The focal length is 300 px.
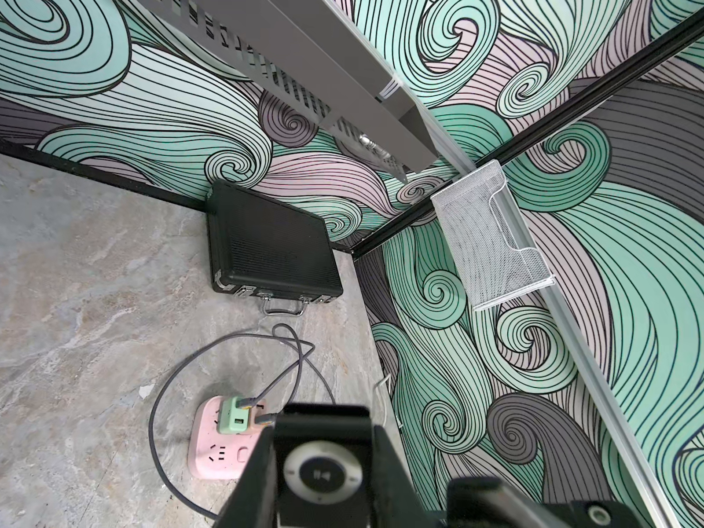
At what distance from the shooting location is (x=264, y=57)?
0.273 m

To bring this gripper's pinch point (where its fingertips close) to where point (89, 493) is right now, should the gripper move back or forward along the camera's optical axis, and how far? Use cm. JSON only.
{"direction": "forward", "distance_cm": 20.5}

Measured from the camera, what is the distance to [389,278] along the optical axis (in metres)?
0.902

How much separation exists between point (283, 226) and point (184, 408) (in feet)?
1.213

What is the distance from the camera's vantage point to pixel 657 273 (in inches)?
22.38

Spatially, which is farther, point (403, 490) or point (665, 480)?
point (665, 480)

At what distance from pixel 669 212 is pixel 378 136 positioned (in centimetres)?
55.8

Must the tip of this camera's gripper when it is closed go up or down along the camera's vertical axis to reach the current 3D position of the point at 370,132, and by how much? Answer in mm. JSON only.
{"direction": "up", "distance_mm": 203}

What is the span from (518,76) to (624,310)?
0.437 metres

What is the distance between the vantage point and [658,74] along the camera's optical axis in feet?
2.008

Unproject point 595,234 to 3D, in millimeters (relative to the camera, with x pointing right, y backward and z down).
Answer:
(472, -628, -54)

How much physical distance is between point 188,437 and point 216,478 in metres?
0.065

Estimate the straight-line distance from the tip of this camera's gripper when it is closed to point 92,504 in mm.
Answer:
398

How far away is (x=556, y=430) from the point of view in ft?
2.013

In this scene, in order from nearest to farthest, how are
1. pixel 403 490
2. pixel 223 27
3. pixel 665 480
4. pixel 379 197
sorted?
1. pixel 403 490
2. pixel 223 27
3. pixel 665 480
4. pixel 379 197

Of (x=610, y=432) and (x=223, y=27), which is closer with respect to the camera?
(x=223, y=27)

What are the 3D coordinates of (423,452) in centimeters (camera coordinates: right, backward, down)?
(17.7, -75.9, 44.7)

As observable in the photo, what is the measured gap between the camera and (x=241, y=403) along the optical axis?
0.385 m

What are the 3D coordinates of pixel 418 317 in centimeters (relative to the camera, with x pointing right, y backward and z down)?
(17.6, -82.7, 13.9)

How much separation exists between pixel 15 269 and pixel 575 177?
953mm

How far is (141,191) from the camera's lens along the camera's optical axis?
1.657 feet

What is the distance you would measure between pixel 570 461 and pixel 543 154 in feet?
1.932

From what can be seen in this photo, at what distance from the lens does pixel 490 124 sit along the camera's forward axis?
64.6 cm

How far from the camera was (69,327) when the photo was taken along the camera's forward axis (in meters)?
0.342

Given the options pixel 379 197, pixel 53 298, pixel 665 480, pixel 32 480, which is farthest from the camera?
pixel 379 197

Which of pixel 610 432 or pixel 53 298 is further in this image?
pixel 610 432

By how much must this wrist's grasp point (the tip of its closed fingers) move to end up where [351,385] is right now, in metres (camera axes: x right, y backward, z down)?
(0.005, -0.585, 0.209)
